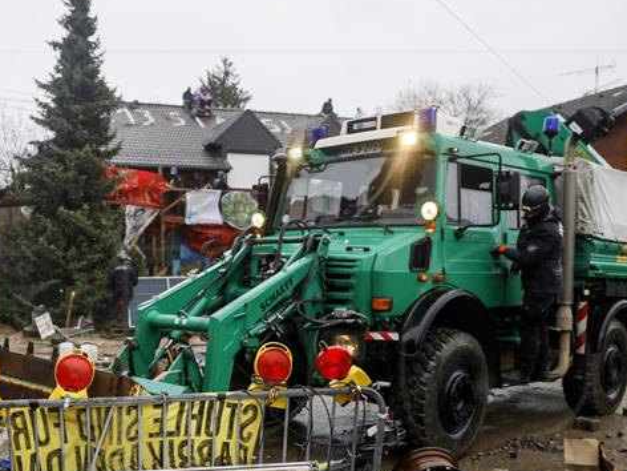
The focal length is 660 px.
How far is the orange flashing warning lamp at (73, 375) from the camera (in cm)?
342.4
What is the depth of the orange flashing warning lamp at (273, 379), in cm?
381.1
